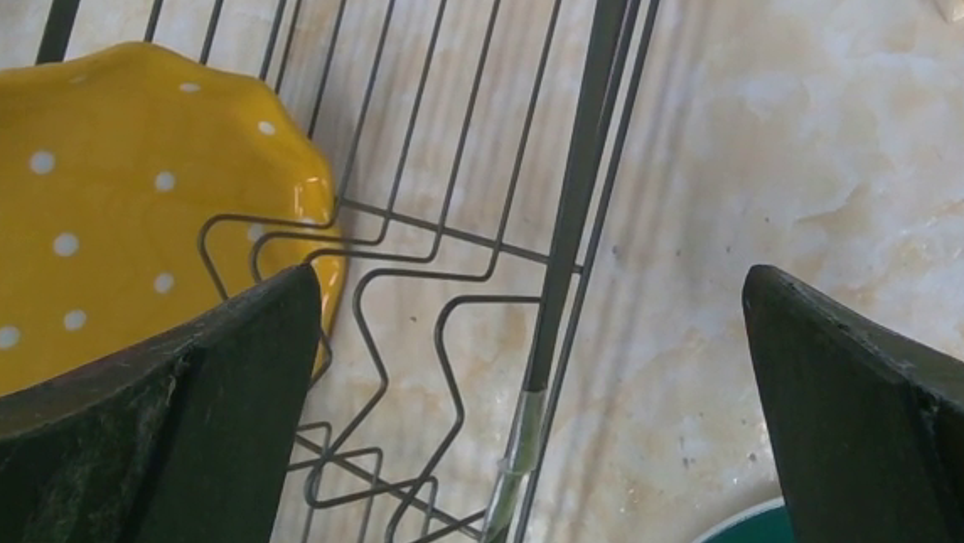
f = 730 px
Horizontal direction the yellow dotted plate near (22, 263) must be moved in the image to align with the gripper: right.
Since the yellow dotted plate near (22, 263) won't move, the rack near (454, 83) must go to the left in the image to meet it.
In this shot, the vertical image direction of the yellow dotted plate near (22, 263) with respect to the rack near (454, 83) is down.
